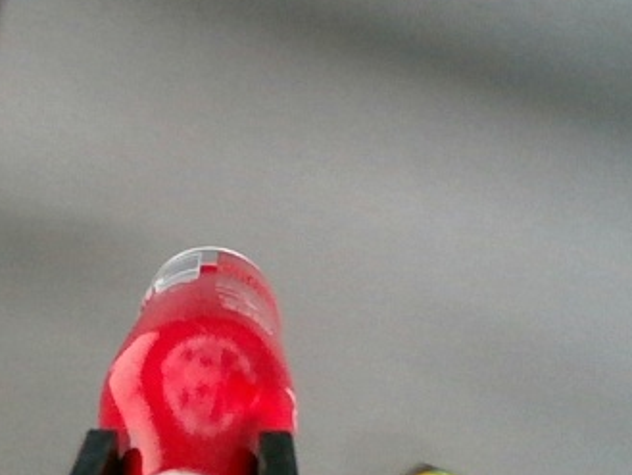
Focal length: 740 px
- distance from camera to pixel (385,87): 535mm.
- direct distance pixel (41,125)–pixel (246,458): 426mm.
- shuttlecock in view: False.
